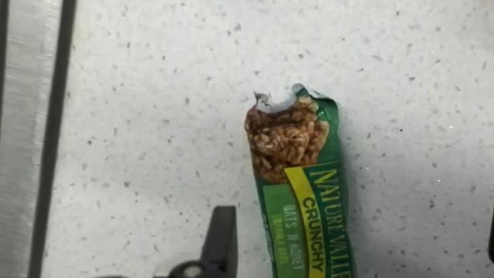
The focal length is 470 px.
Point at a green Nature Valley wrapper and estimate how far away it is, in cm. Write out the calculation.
Location: (289, 127)
Opposite edges: (262, 215), (347, 202)
Span in the image = sqrt((347 - 262)^2 + (215 - 202)^2) = 86 px
True span: about 3.8 cm
Depth = focal length * true span / span in the image = 470 * 3.8 / 86 = 20.8 cm
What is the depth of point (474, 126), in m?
0.219
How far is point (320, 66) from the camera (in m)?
0.217
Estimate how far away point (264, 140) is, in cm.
20.5
